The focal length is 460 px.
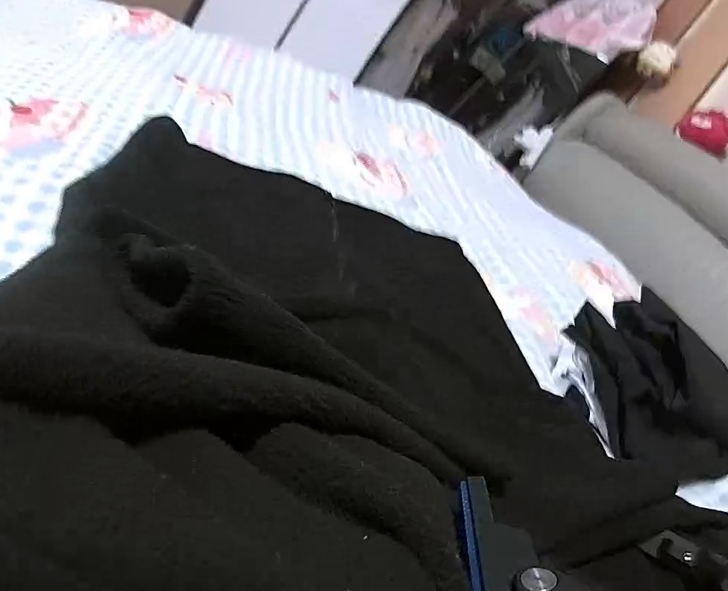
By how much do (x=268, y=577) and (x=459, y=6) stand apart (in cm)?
228.3

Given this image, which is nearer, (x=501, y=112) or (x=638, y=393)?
(x=638, y=393)

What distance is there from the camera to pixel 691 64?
49.39 inches

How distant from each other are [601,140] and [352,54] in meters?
1.093

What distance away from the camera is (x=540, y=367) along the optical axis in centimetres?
52.3

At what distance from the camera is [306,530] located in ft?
0.254

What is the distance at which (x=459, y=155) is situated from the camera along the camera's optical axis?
110.8 cm

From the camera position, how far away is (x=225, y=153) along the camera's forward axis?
22.58 inches

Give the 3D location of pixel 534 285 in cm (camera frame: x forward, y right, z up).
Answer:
(71.8, 27.5, 2.2)

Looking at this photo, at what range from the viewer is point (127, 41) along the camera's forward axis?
684 mm

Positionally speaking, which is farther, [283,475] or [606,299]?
[606,299]

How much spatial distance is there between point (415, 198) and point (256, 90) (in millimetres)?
367

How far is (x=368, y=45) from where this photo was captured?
1819mm

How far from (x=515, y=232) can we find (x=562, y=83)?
4.411 feet

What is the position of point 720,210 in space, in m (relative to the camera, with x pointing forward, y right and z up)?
(0.960, 0.937, 0.278)

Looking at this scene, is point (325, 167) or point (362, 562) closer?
point (362, 562)

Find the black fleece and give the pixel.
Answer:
(164, 475)

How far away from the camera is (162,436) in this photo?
0.090 m
